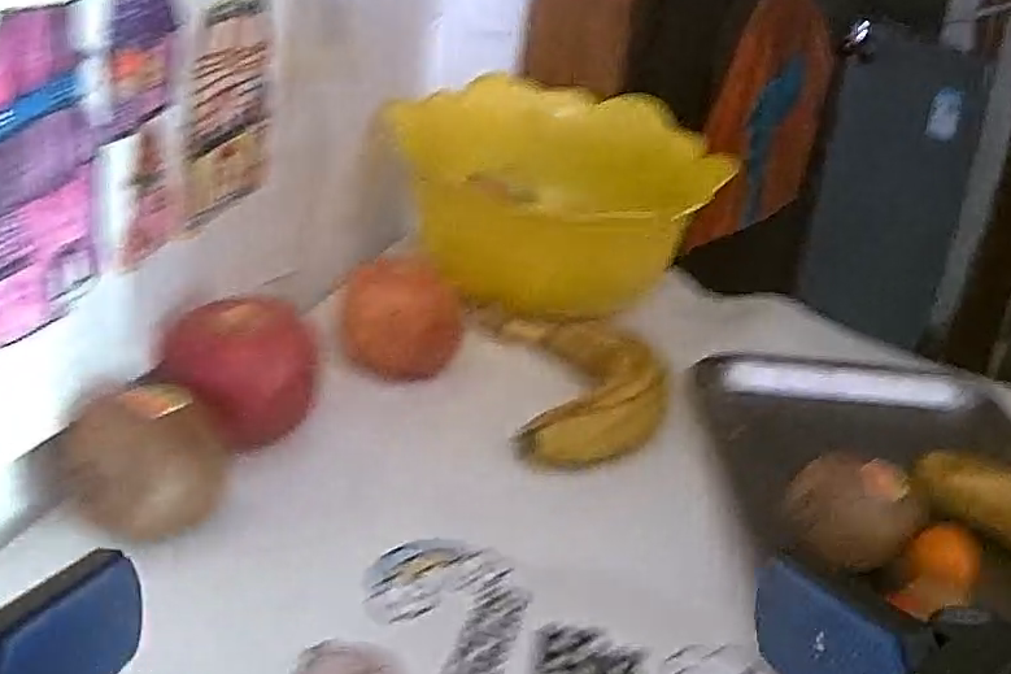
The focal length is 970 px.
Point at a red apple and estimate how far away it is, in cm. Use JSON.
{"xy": [243, 365], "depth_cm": 39.1}
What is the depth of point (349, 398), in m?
0.473
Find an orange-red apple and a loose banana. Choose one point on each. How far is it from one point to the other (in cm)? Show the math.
Orange-red apple: pixel (401, 320), depth ~ 48.3 cm
Loose banana: pixel (606, 398), depth ~ 45.4 cm
Offset across the image ~ 10.5 cm
Depth offset = 48.3 - 45.4 = 2.9 cm
Total distance = sqrt(offset across the image**2 + depth offset**2) = sqrt(10.5**2 + 2.9**2) = 10.9 cm
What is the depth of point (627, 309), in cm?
64.1
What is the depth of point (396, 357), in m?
0.489
